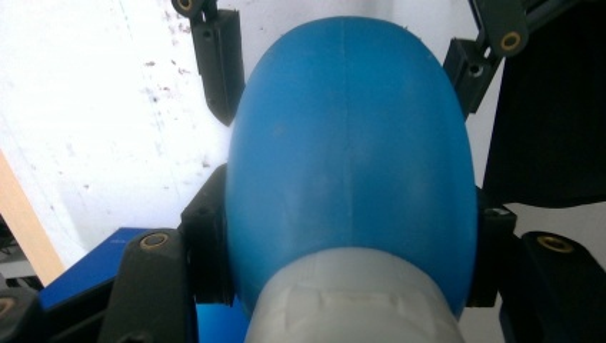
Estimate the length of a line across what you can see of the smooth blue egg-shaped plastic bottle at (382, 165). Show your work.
Actual size ≈ 5.8 cm
Opposite edges: (229, 165), (470, 165)
Size in pixels = 470 - 229 = 241 px
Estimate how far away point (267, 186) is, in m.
0.070
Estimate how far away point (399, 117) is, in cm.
6.9
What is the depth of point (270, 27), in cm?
24.5
